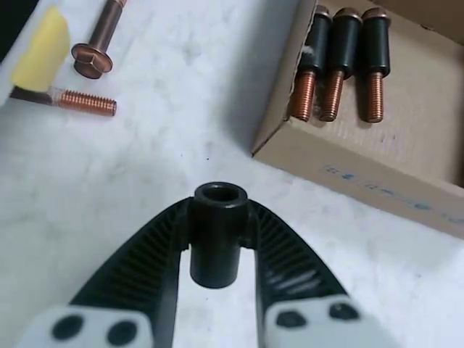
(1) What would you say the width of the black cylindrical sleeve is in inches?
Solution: approximately 0.7 in
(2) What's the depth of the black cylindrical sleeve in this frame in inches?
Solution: approximately 4.8 in
